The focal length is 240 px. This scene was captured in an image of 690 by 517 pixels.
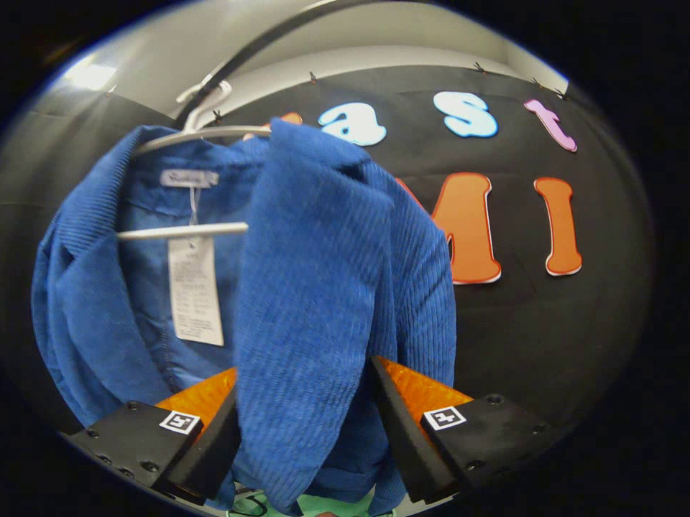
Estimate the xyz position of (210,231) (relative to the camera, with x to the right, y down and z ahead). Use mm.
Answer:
(-97, -23, 145)

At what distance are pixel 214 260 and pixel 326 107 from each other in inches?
34.95

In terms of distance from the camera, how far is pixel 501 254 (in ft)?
1.63

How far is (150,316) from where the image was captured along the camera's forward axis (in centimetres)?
14.8

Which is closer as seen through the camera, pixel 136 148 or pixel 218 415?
pixel 218 415

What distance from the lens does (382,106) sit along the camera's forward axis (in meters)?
0.64

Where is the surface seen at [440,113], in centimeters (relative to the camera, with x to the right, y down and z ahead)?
(34.4, -54.2, 56.9)

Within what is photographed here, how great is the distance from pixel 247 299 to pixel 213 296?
3.72 inches

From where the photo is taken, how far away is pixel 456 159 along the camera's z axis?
0.55 metres

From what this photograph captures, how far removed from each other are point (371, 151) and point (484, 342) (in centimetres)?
70.3

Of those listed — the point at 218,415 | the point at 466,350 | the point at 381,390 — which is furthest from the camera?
the point at 466,350

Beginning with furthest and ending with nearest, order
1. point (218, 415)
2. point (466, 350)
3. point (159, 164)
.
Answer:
point (466, 350) → point (159, 164) → point (218, 415)

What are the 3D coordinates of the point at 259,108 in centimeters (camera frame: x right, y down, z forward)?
(-39.5, -87.5, 87.0)

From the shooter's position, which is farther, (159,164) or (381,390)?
(159,164)

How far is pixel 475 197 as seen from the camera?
52.6 cm

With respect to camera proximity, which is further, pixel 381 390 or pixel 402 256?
pixel 402 256

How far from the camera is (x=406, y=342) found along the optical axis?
15.6 cm

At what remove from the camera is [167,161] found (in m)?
0.15

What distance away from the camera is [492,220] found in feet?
1.67

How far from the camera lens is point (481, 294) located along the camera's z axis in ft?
1.68

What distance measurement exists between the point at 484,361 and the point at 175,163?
2.514ft

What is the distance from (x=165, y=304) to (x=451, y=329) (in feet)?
0.79
